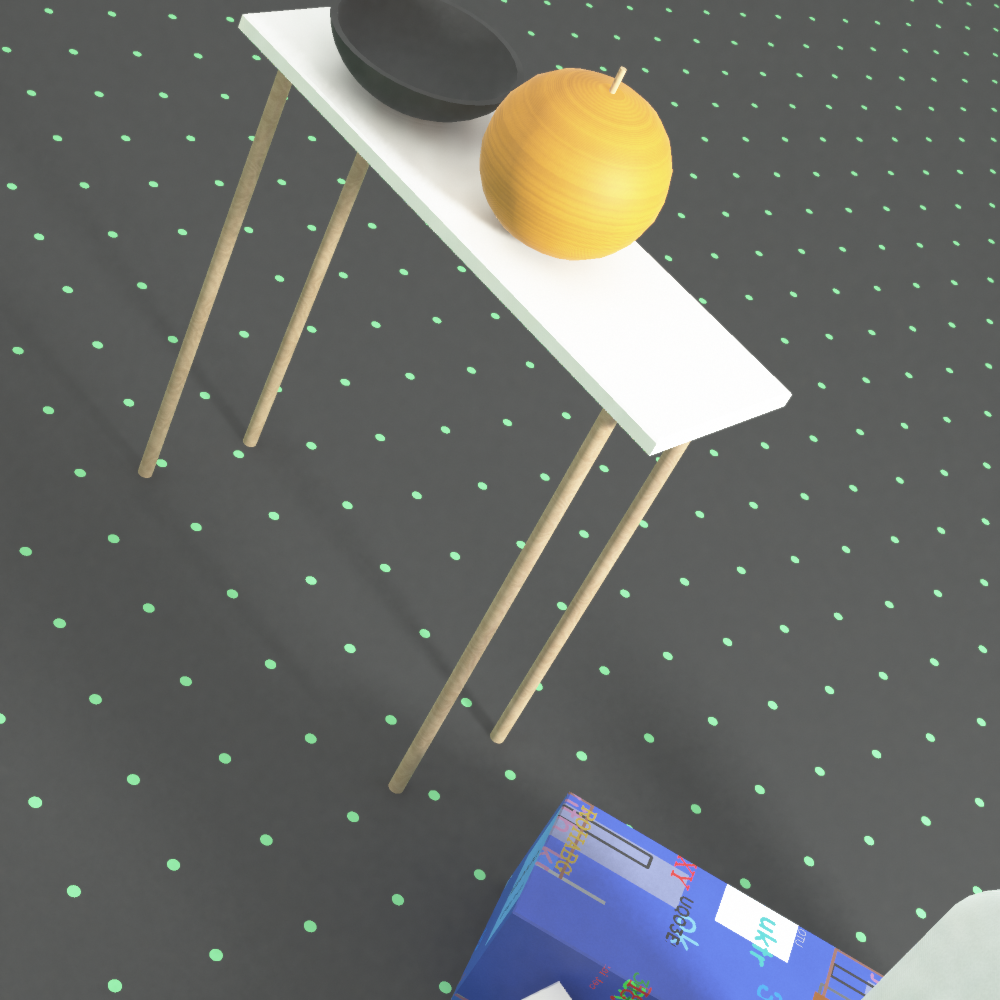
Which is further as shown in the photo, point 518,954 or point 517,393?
point 517,393

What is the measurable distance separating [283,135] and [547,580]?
1.235 feet

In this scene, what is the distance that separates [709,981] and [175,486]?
14.15 inches

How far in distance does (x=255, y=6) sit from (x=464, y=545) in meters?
0.500

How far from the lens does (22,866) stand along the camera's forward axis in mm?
700

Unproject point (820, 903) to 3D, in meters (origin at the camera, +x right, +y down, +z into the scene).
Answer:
(0.152, 0.192, 0.848)

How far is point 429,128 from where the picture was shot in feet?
2.352

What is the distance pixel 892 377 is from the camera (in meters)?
1.211

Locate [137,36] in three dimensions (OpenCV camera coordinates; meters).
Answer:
(-0.234, -0.299, 1.150)

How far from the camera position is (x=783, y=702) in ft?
3.076

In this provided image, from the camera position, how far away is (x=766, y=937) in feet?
2.380

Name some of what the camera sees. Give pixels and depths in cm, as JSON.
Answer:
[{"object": "bowl", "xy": [425, 57], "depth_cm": 74.6}]

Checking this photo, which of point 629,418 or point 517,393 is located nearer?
point 629,418

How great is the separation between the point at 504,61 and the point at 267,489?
0.269m

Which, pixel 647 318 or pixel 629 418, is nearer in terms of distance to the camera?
pixel 629 418

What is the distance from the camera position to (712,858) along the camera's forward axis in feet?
2.761

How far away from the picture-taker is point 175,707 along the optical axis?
2.570 ft

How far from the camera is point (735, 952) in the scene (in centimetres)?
71.4
